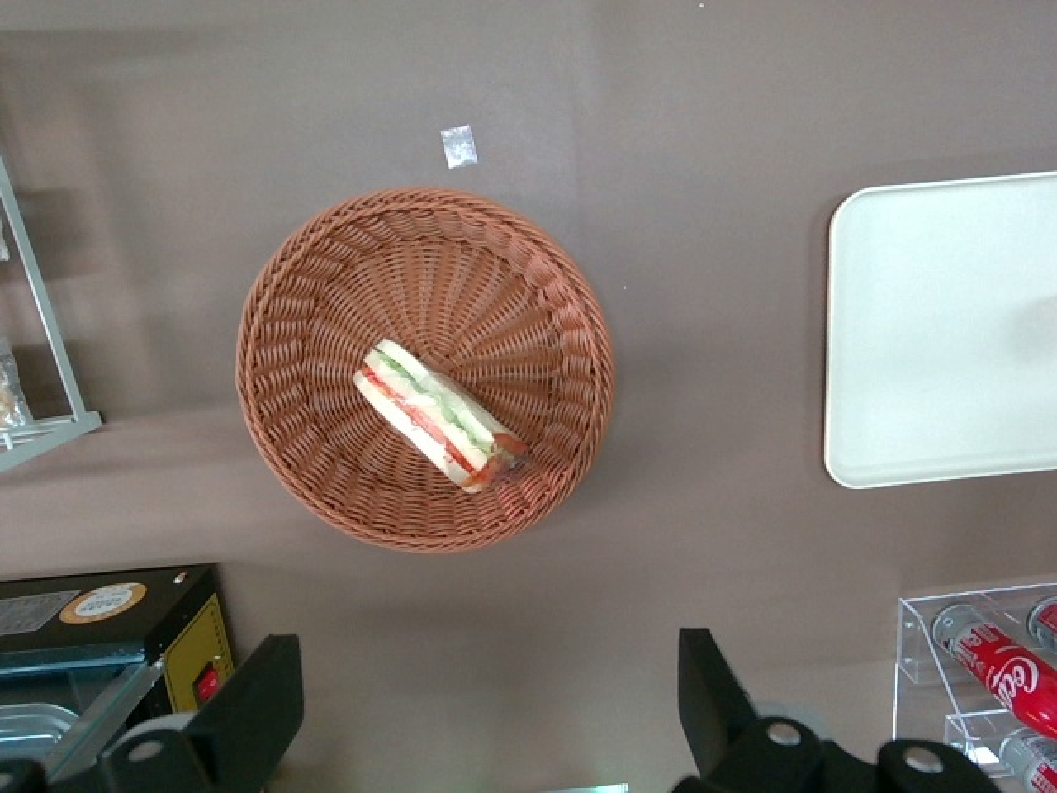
[request] If the left arm grips the basket weave across its width and the right arm grips the sandwich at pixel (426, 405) the same way, which arm's gripper is open wider, right arm or left arm?
[reply] left arm
[request] When handing tools across in bottom-to-top image order, which of the basket weave or the sandwich passes over first?
[reply] the sandwich
